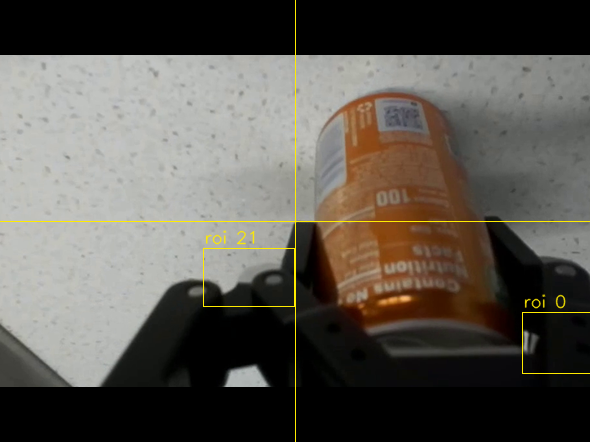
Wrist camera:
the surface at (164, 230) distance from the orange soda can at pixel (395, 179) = 142 mm
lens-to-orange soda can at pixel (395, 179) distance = 145 mm
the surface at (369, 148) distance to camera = 157 mm
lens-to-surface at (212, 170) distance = 216 mm
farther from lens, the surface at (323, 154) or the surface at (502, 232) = The surface at (323, 154)
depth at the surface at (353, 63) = 175 mm
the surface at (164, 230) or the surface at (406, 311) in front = The surface at (406, 311)
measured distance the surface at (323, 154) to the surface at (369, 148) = 24 mm
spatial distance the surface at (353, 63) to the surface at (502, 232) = 81 mm
